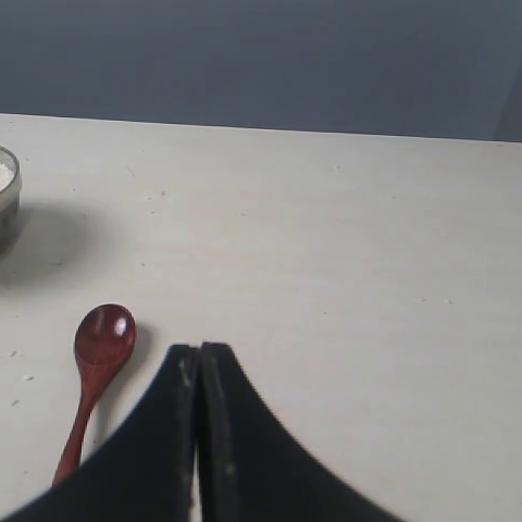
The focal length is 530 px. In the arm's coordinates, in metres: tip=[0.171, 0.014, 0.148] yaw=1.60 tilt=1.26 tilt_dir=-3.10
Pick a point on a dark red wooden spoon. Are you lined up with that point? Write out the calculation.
Dark red wooden spoon: pixel (96, 370)
Where the gripper would land, going straight down: below the image
Gap right in the image ≈ -0.063 m
Gap up in the image ≈ 0.134 m
Image right, in the arm's axes = (cos(yaw), sin(yaw)) = (cos(1.60), sin(1.60)) = (-0.029, 1.000)
Image up, in the arm's axes = (-sin(yaw), cos(yaw)) = (-1.000, -0.029)
Move = gap right · image right + gap up · image up = -0.063 · (-0.029, 1.000) + 0.134 · (-1.000, -0.029) = (-0.132, -0.067) m
Goal = tip + move = (0.171, 0.014) + (-0.132, -0.067) = (0.039, -0.053) m
Distance to move = √((-0.132)² + (-0.067)²) = 0.148 m
Lined up (within 0.02 m)? 0.148 ≥ 0.02, so no
